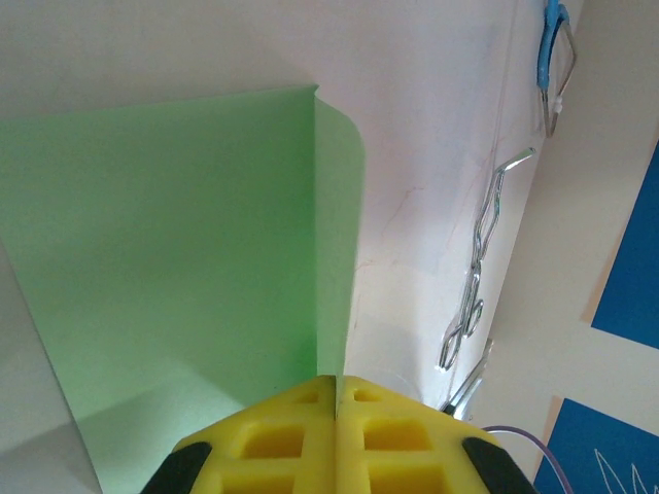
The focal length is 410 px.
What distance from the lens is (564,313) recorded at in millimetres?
614

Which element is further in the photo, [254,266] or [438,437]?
[254,266]

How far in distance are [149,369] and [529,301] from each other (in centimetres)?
64.4

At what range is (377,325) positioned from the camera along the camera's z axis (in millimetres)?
240

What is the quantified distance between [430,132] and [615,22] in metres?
0.494

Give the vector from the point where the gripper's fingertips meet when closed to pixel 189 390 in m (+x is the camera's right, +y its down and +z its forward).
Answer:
(-0.046, 0.011, 0.034)

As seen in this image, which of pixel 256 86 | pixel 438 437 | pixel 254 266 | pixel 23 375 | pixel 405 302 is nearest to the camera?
pixel 438 437

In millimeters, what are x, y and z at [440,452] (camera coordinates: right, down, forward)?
(16, 31, 60)

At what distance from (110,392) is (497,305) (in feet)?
2.159

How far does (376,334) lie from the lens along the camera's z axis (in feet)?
0.798

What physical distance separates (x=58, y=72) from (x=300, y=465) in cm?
8.2

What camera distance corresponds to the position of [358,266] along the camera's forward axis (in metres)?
0.199

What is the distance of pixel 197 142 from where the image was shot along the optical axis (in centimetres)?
10.4

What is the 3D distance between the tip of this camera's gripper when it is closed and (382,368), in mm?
187

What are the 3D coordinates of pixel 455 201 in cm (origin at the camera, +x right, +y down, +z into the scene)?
(9.2, -3.3, 29.6)

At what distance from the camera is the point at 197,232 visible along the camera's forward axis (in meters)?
0.112

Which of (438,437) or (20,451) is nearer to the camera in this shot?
(438,437)

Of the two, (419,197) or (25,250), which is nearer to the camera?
(25,250)

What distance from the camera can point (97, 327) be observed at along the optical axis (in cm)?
9.6

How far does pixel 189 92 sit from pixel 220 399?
0.101 metres

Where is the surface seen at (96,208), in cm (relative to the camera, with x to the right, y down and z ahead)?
(-5.1, -0.8, 8.8)

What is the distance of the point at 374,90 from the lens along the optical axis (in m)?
0.166

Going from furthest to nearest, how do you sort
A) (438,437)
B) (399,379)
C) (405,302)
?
1. (399,379)
2. (405,302)
3. (438,437)

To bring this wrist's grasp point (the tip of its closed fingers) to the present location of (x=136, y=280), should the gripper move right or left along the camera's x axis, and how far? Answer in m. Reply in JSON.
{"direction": "left", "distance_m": 0.050}

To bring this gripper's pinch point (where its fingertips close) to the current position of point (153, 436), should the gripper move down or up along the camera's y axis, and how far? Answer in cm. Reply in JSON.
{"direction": "down", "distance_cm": 2.2}

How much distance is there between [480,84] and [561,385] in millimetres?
555

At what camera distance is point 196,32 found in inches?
3.76
